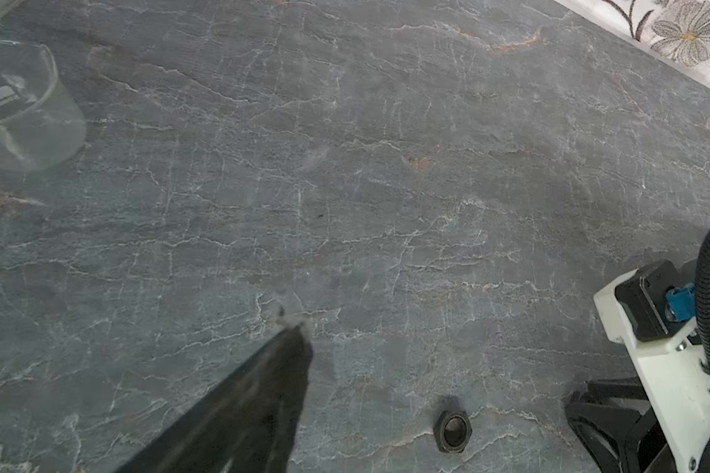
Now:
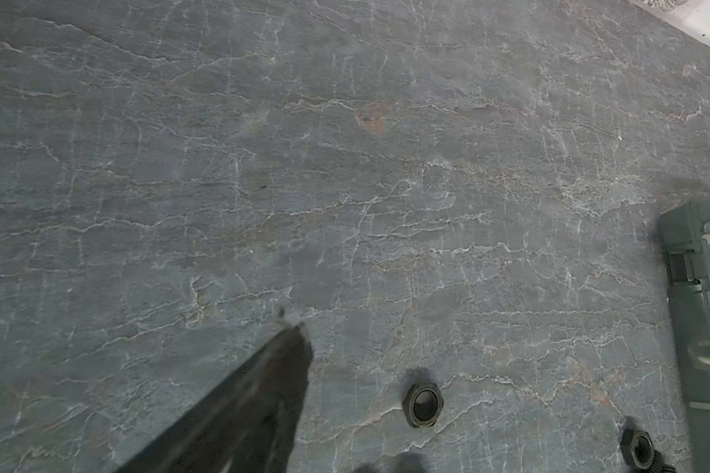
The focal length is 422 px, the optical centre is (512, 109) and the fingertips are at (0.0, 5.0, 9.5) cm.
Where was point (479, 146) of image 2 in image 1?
[510, 188]
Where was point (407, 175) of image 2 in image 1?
[445, 212]
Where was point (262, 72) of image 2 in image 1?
[324, 114]
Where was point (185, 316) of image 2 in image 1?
[249, 327]
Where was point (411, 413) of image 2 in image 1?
[442, 439]
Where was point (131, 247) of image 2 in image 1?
[210, 262]
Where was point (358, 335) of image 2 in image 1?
[396, 359]
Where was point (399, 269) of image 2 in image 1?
[434, 299]
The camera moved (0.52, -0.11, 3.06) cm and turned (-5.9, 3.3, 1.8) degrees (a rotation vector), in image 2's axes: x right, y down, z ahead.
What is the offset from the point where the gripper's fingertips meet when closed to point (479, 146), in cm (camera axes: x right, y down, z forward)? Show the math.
In image 1: (510, 188)
Lens distortion: small
With the camera's turn undone = (510, 188) rotated by (5.9, -3.3, -1.8) degrees = (488, 144)
Shift in x = 488 - 479 = 9 px, too small to triangulate
Estimated depth ~ 34.4 cm
Right of the camera ~ -2.7 cm
Down from the camera ~ 2.8 cm
Offset = (right, down, depth) - fingertips = (-2.7, 2.8, 34.4) - (0.0, 5.0, 9.5) = (-2.7, -2.2, 24.9) cm
Between the fingers? no
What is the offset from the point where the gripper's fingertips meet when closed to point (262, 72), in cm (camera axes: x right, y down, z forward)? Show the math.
In image 1: (324, 114)
Lens distortion: small
With the camera's turn undone = (324, 114) rotated by (5.9, -3.3, -1.8) degrees = (293, 76)
Shift in x = 293 - 262 = 31 px
Pixels from centre = 293 - 512 = -219 px
Depth = (focal length * move right - pixels from centre * move ahead) / shift = (422 * 0.52 - (-219) * 3.06) / 31 = (219.44 - (-670.14)) / 31 = 889.58 / 31 = 28.7 cm
Right of the camera ~ -17.1 cm
Down from the camera ~ -2.4 cm
Offset = (right, down, depth) - fingertips = (-17.1, -2.4, 28.7) - (0.0, 5.0, 9.5) = (-17.1, -7.4, 19.2) cm
Between the fingers? no
